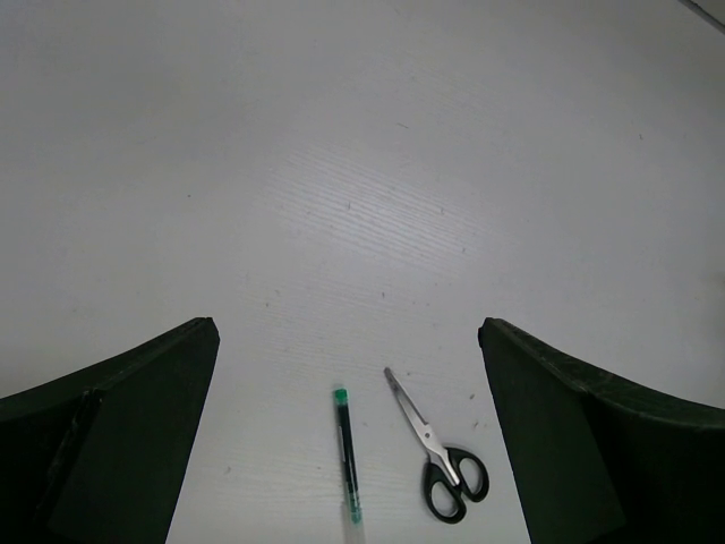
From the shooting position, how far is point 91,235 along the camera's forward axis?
0.989ft

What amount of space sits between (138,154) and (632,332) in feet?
1.661

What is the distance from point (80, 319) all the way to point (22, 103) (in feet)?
0.479

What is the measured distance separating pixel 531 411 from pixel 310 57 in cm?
33.7

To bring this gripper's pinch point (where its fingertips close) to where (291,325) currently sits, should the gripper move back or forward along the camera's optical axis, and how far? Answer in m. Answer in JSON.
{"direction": "forward", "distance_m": 0.201}

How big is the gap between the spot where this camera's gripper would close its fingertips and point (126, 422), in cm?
7.4

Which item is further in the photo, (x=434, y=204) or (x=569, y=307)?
(x=569, y=307)

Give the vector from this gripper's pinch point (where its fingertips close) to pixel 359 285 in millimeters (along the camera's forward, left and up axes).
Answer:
(221, -1, 11)

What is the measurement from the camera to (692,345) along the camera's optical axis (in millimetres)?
517

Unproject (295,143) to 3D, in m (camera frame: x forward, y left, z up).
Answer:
(0.352, 0.056, 0.107)

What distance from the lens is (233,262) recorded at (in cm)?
33.5

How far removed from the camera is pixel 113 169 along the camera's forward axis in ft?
1.005

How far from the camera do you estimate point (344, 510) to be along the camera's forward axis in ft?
1.202

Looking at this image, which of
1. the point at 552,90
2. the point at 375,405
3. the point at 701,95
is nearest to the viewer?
the point at 375,405

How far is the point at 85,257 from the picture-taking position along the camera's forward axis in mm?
300

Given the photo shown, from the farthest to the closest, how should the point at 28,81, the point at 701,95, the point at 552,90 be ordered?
the point at 701,95 → the point at 552,90 → the point at 28,81

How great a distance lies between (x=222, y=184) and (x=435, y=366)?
0.235 metres

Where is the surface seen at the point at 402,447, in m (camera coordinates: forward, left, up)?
(0.385, -0.032, -0.147)

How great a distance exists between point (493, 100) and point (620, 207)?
0.189 meters

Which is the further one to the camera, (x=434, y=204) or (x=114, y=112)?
(x=434, y=204)

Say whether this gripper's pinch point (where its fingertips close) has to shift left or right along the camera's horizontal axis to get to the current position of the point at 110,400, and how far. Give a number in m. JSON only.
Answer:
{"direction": "left", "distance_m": 0.045}

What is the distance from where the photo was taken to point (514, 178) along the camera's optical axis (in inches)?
16.80

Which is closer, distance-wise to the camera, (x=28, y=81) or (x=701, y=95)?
(x=28, y=81)

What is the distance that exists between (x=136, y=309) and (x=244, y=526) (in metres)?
0.183

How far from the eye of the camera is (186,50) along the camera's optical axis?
324 millimetres

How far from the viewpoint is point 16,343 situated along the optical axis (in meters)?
0.286

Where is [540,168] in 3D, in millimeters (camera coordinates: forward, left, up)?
(438, -174, 109)
